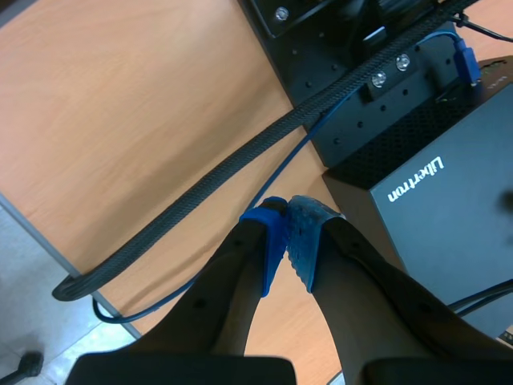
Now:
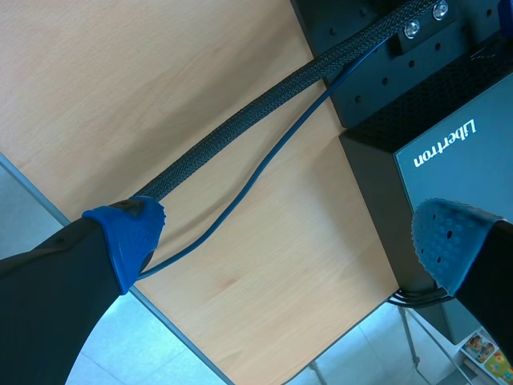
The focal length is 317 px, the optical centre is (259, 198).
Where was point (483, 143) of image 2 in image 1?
[452, 178]
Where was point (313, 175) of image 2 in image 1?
hidden
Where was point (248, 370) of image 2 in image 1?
out of view
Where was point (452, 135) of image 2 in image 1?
[421, 171]
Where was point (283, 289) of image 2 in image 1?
[278, 324]
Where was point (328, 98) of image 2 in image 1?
[309, 141]
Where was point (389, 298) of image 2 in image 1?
hidden
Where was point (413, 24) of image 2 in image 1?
[379, 75]
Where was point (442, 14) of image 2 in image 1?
[405, 65]
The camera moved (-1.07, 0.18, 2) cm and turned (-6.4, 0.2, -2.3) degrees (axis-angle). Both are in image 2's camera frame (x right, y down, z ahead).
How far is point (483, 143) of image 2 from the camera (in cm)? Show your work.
In image 1: (452, 178)
Lens distortion: small
With the camera's turn undone = (452, 178) rotated by (6.4, -0.2, 2.3) degrees = (454, 150)
Shift in x = 454 - 483 = -29 px
Pixels from centre = 454 - 259 = 195 px
Depth = (focal length × move right - pixels from centre × move ahead) / shift = (317 × (-1.07) - 195 × 2) / (-29) = (-339.19 - 390) / (-29) = -729.19 / (-29) = 25.1 cm
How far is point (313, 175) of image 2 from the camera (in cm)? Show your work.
In image 1: hidden, so can't triangulate
Depth by eye ≈ 29.9 cm
